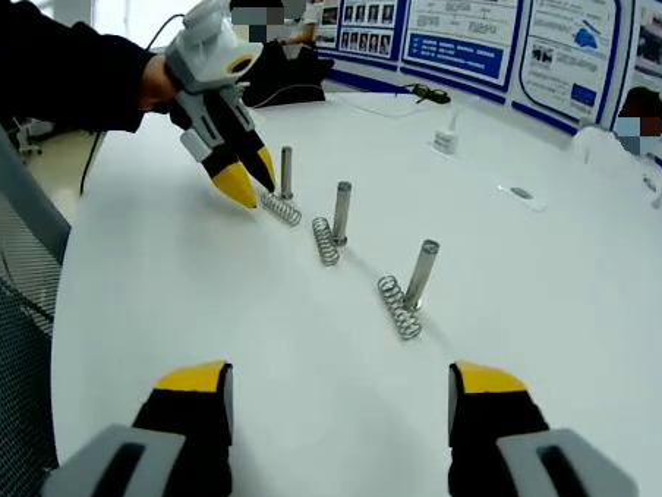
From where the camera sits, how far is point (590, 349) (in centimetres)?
18.5

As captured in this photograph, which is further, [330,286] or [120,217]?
[120,217]

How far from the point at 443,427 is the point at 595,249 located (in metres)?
0.349

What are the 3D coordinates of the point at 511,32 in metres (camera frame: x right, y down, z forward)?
(1.290, -1.507, 1.516)

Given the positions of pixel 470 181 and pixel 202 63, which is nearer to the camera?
pixel 202 63

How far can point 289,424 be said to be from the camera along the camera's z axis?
0.148 m

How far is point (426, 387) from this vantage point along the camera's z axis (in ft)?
0.560

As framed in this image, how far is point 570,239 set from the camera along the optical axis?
321 millimetres

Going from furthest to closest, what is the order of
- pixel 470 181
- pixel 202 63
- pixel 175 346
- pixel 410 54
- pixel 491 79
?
pixel 410 54
pixel 491 79
pixel 470 181
pixel 202 63
pixel 175 346

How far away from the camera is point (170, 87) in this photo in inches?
8.97

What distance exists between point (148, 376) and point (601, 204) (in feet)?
2.406

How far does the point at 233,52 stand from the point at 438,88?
2642 millimetres

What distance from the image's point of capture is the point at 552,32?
125.3 centimetres

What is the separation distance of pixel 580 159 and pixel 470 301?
3.534 ft

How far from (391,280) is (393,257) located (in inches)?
1.67

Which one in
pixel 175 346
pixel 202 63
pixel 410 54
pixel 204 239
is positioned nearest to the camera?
pixel 175 346

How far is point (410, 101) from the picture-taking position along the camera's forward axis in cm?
91.2

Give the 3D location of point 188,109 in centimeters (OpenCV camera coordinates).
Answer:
(-12.8, -12.0, 23.2)

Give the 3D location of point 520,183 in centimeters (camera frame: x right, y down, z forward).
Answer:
(32.4, -10.5, 44.8)

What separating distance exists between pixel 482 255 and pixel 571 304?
4.27 inches

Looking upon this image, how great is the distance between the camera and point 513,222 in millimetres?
341

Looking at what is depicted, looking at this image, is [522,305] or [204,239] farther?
[204,239]

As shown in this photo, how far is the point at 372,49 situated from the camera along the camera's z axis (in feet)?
9.185
